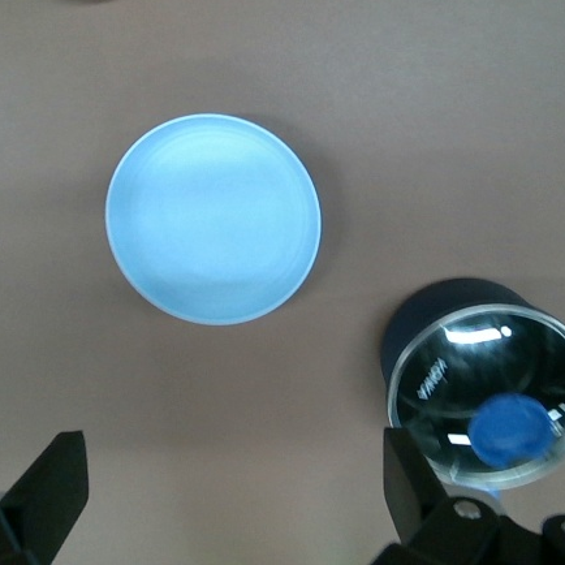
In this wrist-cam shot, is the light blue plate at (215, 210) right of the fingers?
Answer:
No
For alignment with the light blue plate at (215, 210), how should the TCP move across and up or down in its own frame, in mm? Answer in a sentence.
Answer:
Move the gripper 37 millimeters left and 65 millimeters up.
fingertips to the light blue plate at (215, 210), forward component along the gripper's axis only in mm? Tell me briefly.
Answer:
330 millimeters ahead.
